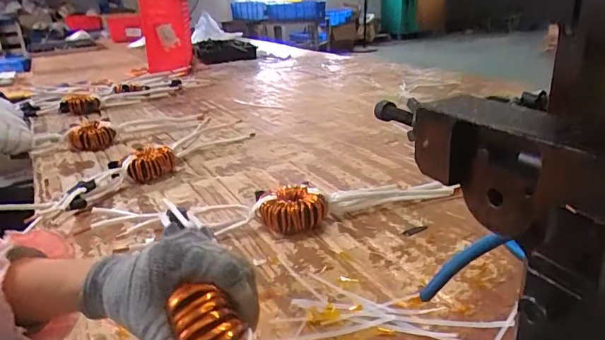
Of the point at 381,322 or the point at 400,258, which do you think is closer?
the point at 381,322

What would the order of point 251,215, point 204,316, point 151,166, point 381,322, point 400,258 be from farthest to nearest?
point 151,166 → point 251,215 → point 400,258 → point 381,322 → point 204,316

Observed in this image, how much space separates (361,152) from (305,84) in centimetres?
68.7

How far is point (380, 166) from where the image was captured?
74.3 centimetres

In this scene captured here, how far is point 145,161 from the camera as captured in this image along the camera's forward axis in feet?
2.446

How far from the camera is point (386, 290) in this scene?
0.456 m

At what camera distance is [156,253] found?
0.286 meters

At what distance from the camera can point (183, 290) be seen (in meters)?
0.282

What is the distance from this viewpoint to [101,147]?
2.965 ft

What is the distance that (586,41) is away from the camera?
18.7 centimetres

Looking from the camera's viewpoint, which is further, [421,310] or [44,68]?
[44,68]

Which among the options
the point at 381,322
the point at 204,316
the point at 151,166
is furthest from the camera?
the point at 151,166

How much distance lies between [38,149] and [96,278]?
2.387 ft

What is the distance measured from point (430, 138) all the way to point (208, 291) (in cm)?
16.8

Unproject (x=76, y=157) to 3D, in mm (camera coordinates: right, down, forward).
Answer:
(-459, -25, 892)

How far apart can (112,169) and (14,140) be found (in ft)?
0.782

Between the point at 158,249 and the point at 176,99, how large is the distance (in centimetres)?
111.5

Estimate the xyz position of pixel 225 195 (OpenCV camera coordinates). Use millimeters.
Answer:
(-124, 41, 701)

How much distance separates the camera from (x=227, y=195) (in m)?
0.700

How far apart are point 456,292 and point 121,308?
0.317 metres

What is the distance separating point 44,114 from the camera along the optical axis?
1103 mm

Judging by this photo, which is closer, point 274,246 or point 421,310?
point 421,310

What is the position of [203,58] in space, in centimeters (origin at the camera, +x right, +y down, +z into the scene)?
(-49.1, -55.4, 216.9)
